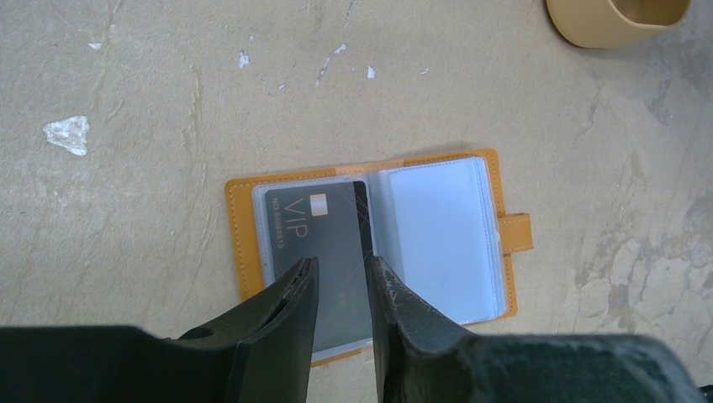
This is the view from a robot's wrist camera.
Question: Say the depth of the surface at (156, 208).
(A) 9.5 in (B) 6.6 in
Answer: B

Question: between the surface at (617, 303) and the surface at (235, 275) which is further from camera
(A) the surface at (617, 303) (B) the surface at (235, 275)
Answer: A

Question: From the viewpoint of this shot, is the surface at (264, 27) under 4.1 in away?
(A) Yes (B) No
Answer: B

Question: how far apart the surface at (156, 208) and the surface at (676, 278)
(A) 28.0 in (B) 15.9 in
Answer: B

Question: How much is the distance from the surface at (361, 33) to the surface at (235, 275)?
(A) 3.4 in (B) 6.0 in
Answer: B

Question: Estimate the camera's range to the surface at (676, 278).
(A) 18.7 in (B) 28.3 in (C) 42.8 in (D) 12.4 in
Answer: D

